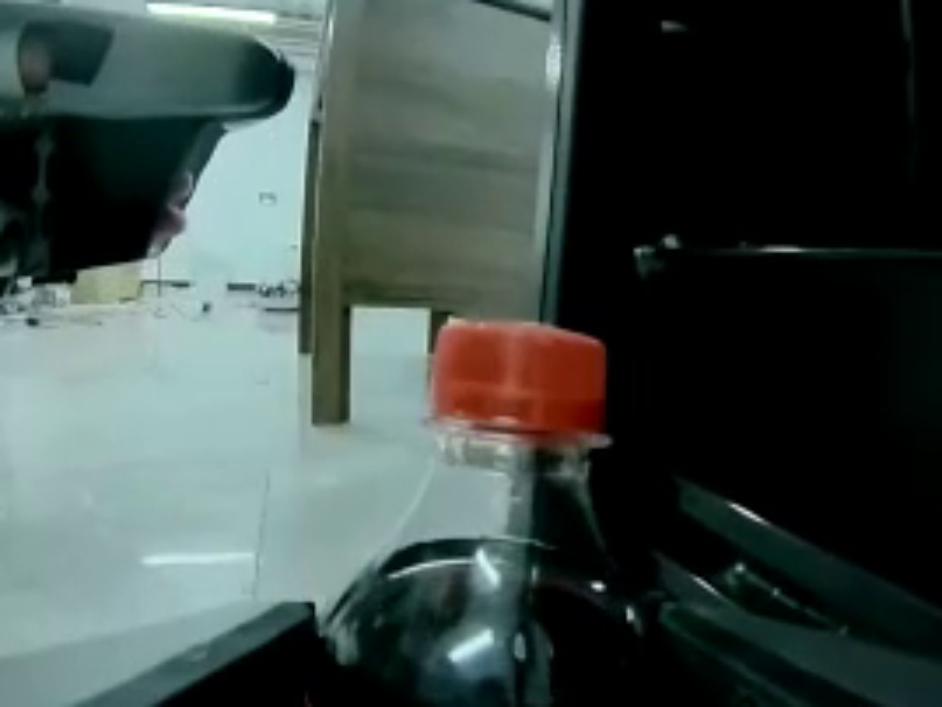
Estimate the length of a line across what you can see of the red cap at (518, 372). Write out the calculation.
Physical span ~ 1.9 cm
Edges: (518, 323), (518, 428)
Span in pixels = 428 - 323 = 105 px
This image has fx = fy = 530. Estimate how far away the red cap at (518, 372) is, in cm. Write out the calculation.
Depth = focal length * physical span / span in pixels = 530 * 1.9 / 105 = 9.6 cm
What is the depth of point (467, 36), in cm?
86.3
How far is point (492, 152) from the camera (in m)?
0.918
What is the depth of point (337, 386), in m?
0.886
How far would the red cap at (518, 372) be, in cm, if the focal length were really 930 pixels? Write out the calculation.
Depth = focal length * physical span / span in pixels = 930 * 1.9 / 105 = 16.8 cm
